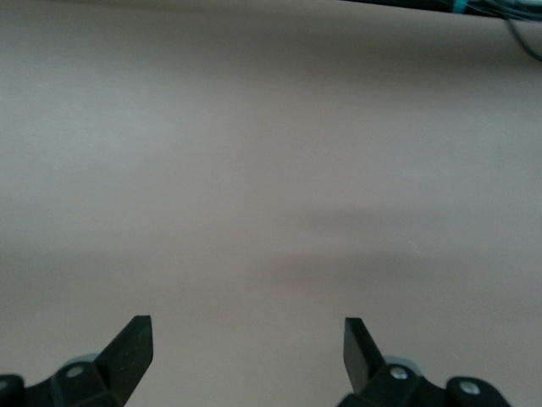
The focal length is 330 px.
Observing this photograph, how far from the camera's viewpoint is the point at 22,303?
1.560 ft

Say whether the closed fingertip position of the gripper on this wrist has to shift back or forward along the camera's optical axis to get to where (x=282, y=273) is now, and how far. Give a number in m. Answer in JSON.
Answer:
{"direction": "forward", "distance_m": 0.338}

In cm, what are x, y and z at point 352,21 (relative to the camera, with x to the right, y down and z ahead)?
(11.6, -26.6, 47.2)

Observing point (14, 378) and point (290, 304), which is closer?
point (14, 378)

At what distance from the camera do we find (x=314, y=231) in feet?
1.637

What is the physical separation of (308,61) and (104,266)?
0.423m

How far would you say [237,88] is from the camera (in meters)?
0.469

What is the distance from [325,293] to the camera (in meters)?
0.511

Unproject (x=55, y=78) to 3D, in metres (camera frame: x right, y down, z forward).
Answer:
(-0.301, -0.175, 0.448)

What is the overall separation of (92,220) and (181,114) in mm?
200

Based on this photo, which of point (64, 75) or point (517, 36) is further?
point (517, 36)

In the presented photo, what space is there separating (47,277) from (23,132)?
0.209m

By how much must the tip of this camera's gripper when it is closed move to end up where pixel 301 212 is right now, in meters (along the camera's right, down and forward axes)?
(0.054, -0.048, 0.331)

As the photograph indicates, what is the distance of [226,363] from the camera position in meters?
0.510

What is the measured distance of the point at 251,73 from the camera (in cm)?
46.9

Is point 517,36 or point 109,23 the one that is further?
point 517,36

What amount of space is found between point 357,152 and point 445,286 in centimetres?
26.2

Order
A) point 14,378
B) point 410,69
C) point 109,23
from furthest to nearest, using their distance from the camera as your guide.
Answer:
1. point 410,69
2. point 109,23
3. point 14,378

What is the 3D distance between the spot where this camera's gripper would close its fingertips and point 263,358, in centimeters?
39.4

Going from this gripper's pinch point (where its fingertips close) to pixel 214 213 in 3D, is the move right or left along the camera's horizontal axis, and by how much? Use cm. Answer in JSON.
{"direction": "left", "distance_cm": 7.6}

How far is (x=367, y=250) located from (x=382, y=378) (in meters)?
0.422

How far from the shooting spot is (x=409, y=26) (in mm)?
480

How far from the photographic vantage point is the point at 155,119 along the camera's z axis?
46.4 cm

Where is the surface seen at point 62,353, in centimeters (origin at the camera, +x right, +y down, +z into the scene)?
(-31.7, 22.3, 48.7)

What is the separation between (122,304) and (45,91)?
0.321 meters

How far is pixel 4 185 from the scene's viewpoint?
1.500 feet

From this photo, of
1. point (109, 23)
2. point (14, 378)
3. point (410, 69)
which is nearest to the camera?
point (14, 378)
